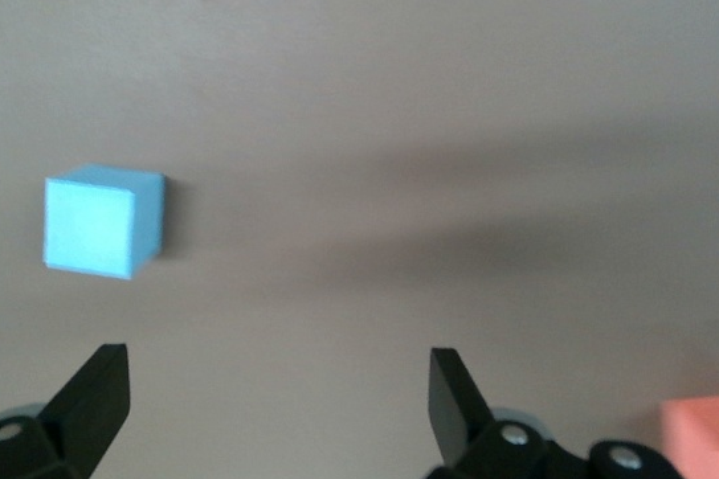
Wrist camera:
Query: Which side of the orange block at pixel (699, 441) is the midpoint between the orange block at pixel (699, 441) and the blue block at pixel (99, 221), left or right?
Result: left
Query: If the image were flipped vertically, which would be further left, the blue block at pixel (99, 221) or the orange block at pixel (699, 441)?
Result: the blue block
